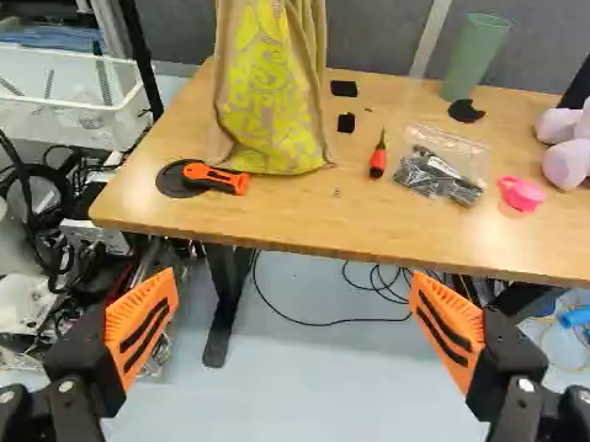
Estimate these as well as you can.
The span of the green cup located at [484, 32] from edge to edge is 7.9 centimeters.
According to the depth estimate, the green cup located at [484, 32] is 59.2 centimeters from the camera.
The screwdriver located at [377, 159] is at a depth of 49.0 centimeters.
